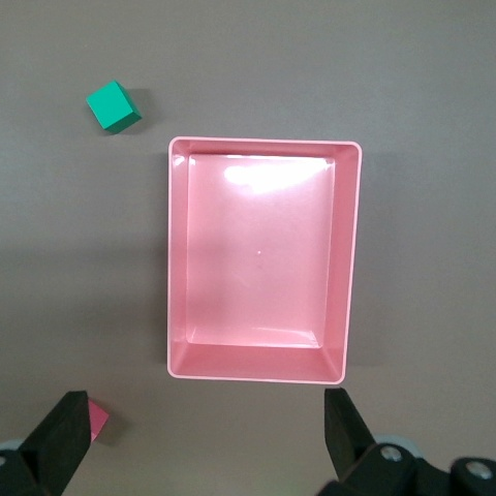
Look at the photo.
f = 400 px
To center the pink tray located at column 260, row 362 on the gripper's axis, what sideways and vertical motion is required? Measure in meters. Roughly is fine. right by 0.06 m, down by 0.16 m
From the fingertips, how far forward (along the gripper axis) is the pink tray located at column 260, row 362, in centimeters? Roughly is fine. around 42 cm
